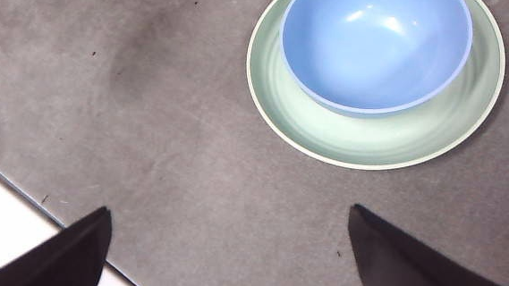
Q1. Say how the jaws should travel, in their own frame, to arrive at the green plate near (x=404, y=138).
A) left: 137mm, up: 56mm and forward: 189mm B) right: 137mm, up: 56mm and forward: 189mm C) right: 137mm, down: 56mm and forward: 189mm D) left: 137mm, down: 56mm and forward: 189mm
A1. C) right: 137mm, down: 56mm and forward: 189mm

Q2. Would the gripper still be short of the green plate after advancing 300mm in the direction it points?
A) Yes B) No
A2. B) No

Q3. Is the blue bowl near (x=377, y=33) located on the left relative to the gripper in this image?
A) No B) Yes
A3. A) No

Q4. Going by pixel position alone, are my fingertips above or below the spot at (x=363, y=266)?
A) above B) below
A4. A) above

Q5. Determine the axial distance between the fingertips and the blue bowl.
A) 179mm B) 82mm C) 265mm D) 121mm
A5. C) 265mm

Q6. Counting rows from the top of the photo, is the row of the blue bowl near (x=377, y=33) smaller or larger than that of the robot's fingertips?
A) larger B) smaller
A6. B) smaller

